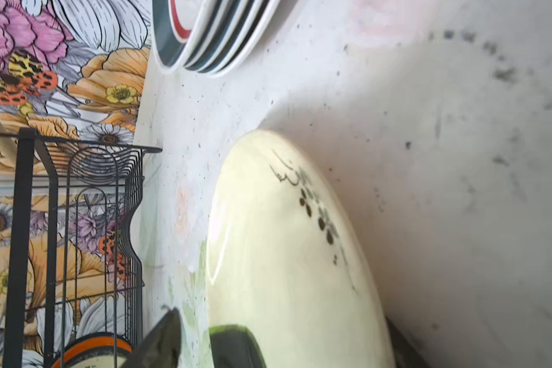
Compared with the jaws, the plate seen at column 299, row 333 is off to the right.
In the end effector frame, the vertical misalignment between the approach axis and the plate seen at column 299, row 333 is 1 inch down.
